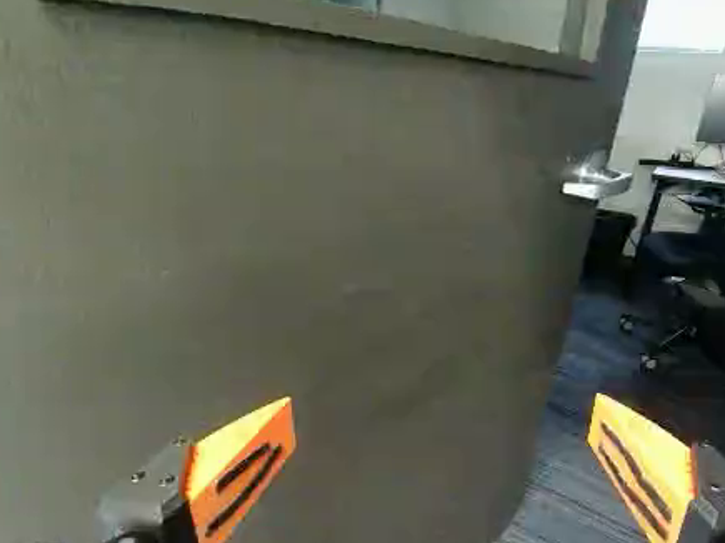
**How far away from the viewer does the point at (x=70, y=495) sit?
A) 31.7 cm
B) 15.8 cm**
A

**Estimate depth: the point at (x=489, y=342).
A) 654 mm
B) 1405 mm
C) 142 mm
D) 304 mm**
A

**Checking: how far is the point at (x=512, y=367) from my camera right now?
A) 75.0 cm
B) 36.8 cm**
A

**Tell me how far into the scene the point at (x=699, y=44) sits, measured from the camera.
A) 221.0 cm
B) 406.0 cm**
A

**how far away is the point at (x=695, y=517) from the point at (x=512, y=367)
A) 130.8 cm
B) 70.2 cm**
B

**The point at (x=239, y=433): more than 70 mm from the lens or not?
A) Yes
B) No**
A

